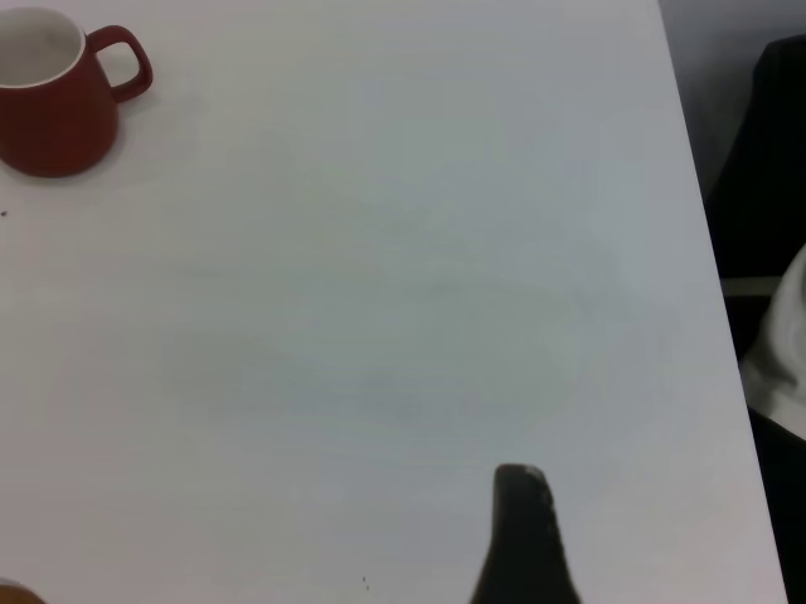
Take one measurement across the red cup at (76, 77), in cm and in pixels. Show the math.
True span ≈ 10.0 cm
Edge pixels: (76, 25), (76, 171)
Span in the image = 171 − 25 = 146 px
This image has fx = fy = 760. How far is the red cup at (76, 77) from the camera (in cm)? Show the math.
Distance = focal length × true span / span in the image = 760 × 10.0 / 146 = 52.1 cm
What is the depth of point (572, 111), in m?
0.640
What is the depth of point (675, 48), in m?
0.805
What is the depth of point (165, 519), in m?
0.450
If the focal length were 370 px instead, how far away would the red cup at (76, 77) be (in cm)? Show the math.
Distance = focal length × true span / span in the image = 370 × 10.0 / 146 = 25.3 cm
